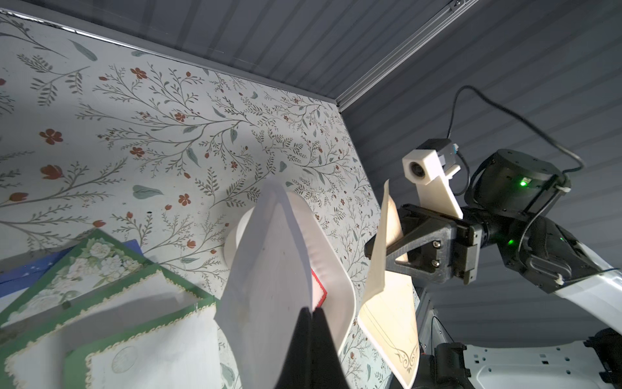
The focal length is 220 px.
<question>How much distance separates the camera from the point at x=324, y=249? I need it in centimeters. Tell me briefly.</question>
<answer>From the lens, the point at x=324, y=249 is about 41.0 centimeters away.</answer>
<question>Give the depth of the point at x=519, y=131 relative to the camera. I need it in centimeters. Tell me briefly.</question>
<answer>The point at x=519, y=131 is at a depth of 58.9 centimeters.</answer>
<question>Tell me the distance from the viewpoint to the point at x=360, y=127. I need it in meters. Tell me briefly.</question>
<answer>Measured from the camera, the point at x=360, y=127 is 0.847 meters away.</answer>
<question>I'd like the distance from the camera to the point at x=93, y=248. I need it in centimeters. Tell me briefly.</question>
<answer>Along the camera's viewing axis, the point at x=93, y=248 is 22.2 centimeters out.</answer>
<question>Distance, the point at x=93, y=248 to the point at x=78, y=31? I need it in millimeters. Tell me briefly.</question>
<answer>The straight-line distance between the point at x=93, y=248 and the point at x=78, y=31 is 279 millimeters.</answer>
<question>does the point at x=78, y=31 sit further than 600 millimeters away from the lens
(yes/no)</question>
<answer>no</answer>
